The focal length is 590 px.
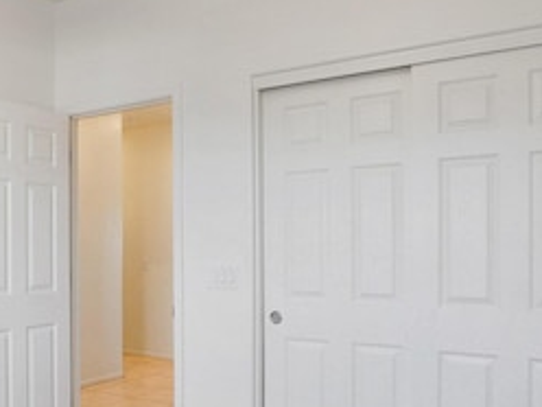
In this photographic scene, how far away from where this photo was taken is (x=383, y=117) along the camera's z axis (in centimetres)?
291

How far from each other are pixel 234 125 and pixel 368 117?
653 mm

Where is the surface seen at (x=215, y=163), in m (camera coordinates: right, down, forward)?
(-0.32, -0.20, 3.12)

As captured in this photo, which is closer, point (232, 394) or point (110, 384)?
point (232, 394)

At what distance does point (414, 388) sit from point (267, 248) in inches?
37.7

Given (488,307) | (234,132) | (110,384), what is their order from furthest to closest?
(110,384)
(234,132)
(488,307)

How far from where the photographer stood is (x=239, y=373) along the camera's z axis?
9.76ft

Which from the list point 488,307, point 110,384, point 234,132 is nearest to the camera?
point 488,307

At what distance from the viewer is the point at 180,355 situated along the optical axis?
10.2ft

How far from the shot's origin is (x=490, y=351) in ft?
8.51

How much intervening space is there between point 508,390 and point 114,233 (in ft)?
14.6

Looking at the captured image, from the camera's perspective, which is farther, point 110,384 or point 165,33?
point 110,384

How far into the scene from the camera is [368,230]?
9.43 ft

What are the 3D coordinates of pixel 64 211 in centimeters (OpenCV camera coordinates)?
(-129, 5, 347)

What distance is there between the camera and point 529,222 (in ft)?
8.51

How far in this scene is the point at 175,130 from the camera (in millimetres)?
3219

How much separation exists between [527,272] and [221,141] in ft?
5.00

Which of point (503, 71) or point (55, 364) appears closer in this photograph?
point (503, 71)

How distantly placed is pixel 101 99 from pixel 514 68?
2137mm

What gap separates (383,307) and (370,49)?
118 centimetres

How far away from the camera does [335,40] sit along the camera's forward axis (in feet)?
9.65

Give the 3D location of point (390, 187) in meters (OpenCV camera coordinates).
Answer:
(0.52, -0.06, 2.86)

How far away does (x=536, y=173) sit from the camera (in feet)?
8.54
